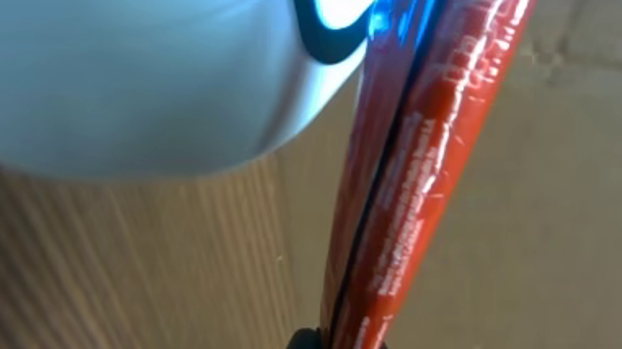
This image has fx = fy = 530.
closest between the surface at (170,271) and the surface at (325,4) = The surface at (325,4)
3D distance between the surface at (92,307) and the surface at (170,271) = 34mm
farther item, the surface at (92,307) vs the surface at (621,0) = The surface at (621,0)
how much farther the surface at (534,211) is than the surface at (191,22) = 175mm
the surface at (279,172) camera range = 255mm
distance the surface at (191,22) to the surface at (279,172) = 187mm
